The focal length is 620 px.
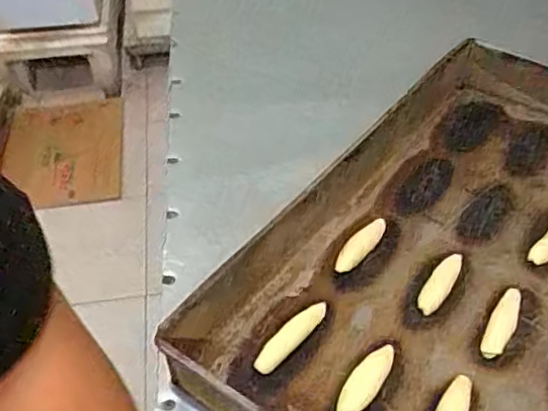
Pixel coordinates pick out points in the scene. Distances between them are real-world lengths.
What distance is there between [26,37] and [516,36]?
178.6 cm

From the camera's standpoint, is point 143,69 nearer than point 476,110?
No

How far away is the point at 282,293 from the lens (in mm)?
500

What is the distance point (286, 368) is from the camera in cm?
44.7

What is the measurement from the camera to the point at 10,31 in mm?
2108

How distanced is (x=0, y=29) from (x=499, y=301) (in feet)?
6.811

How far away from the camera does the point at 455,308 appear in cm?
47.8

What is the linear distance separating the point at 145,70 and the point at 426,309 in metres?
2.086

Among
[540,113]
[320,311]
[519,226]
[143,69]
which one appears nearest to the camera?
[320,311]

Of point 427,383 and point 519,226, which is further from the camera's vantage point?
point 519,226

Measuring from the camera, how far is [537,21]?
809 mm

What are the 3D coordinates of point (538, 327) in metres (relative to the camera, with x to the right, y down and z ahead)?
(0.201, 0.093, 0.465)

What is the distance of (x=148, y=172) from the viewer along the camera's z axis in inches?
86.55

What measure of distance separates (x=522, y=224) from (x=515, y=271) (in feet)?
0.192

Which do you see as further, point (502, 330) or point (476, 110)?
point (476, 110)

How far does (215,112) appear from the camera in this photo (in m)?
1.779

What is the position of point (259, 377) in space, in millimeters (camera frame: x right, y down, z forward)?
(-10, 123, 443)

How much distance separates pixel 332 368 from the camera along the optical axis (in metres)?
0.447

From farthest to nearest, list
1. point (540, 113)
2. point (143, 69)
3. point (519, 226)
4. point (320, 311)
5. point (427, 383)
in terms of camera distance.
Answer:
1. point (143, 69)
2. point (540, 113)
3. point (519, 226)
4. point (320, 311)
5. point (427, 383)

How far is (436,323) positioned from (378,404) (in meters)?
0.081

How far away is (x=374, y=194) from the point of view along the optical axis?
1.938 feet

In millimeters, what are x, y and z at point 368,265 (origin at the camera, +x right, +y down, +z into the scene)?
(79, 51, 515)

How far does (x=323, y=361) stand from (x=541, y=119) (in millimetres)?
375
